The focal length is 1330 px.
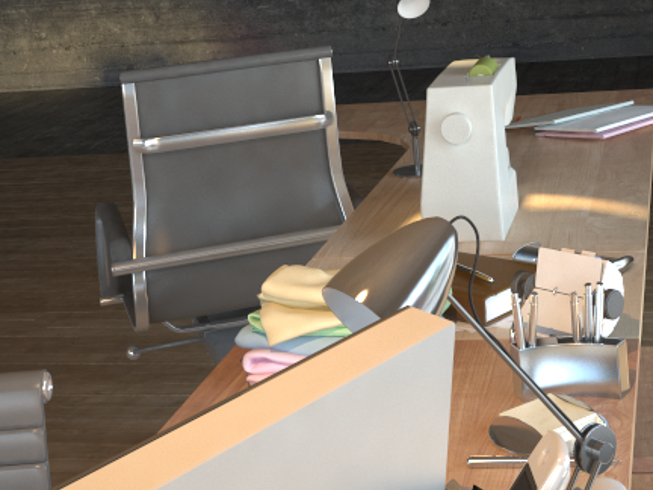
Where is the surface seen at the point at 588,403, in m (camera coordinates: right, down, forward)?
(0.30, 0.18, 1.57)

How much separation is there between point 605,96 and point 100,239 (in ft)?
4.36

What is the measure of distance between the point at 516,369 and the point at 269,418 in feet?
1.00

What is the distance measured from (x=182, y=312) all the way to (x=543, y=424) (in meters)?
1.43

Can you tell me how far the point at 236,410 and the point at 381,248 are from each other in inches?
8.2

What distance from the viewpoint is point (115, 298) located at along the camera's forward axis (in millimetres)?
3044

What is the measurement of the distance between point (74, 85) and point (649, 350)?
8791 mm

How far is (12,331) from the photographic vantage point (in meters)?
4.46

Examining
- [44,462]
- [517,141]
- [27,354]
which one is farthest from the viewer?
[27,354]

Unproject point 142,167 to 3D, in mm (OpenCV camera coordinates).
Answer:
(-372, -158, 2730)

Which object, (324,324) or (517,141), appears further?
(517,141)

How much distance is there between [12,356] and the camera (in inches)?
167

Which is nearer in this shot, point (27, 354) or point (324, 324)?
point (324, 324)

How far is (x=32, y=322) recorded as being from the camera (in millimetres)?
4537

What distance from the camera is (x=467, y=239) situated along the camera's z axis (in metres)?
2.25

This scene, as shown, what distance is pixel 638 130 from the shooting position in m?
2.97

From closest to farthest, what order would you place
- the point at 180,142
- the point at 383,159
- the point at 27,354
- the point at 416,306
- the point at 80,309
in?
the point at 416,306 → the point at 180,142 → the point at 27,354 → the point at 80,309 → the point at 383,159

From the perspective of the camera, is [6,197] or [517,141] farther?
[6,197]

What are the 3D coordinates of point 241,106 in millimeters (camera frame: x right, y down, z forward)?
(-177, -284, 2757)

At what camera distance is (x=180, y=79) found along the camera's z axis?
2.71m

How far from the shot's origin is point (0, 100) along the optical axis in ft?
33.5

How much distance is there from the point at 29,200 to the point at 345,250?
431 centimetres

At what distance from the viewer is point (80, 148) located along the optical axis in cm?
793
